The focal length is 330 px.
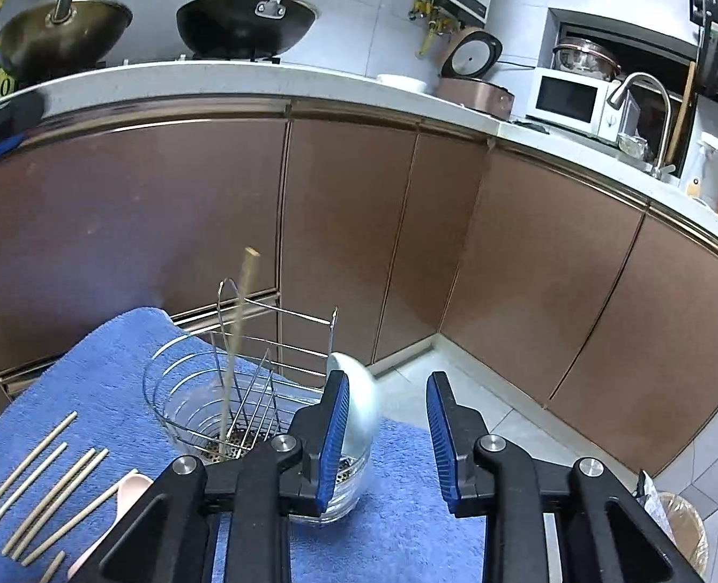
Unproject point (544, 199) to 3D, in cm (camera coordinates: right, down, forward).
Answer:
(46.1, -23.4, 71.3)

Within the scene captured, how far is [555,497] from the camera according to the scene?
2.20 inches

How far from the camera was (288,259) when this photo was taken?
1.890 feet

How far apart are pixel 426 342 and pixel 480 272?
1.020ft

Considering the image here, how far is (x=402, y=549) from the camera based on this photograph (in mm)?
205

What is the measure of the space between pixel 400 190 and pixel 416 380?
0.63 metres

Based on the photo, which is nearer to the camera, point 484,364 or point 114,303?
point 114,303

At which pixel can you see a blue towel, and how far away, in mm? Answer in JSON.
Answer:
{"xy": [112, 360], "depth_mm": 326}

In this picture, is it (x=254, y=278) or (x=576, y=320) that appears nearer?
(x=254, y=278)

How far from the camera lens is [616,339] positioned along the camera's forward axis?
0.62m

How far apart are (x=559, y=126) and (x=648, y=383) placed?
3.316 feet

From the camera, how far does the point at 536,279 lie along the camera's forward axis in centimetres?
78.3

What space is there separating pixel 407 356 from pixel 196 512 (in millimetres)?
1040

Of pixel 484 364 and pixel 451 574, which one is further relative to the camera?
pixel 484 364

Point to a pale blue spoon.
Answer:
(361, 408)

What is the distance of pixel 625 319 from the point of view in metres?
0.60

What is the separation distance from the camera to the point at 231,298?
53.0cm

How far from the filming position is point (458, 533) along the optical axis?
0.22 meters

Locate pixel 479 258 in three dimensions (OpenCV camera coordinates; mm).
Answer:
(350, -96, 914)

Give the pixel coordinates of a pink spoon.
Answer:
(128, 488)
